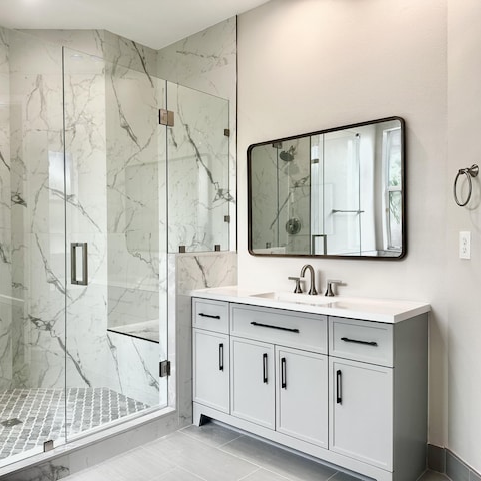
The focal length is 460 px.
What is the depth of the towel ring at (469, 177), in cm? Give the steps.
Endpoints: (474, 164), (460, 207)
True size ≈ 21.7 cm
Apparent size = √((474 − 460)² + (207 − 164)²) = 45 px
Depth = focal length × true size ÷ apparent size = 460 × 21.7 ÷ 45 = 221.8 cm
